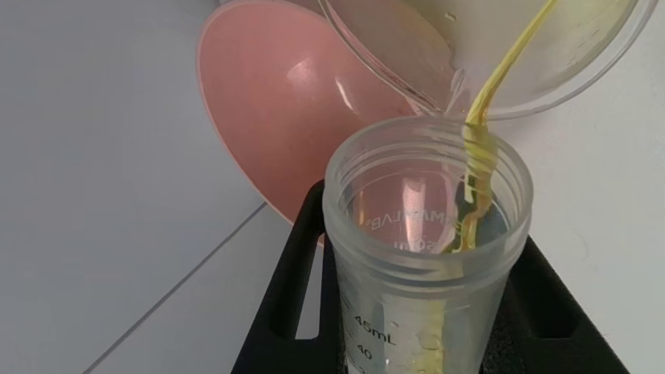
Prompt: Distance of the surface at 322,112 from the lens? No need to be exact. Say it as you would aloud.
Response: Twenty-nine centimetres.

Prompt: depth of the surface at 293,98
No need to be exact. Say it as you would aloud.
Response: Twenty-nine centimetres.

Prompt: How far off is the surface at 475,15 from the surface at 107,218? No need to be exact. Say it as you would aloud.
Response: Twenty-six centimetres.

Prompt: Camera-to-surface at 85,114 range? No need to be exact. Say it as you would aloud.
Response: Twenty-eight centimetres.

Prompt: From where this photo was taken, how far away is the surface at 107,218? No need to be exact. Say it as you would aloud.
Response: Thirty-two centimetres.

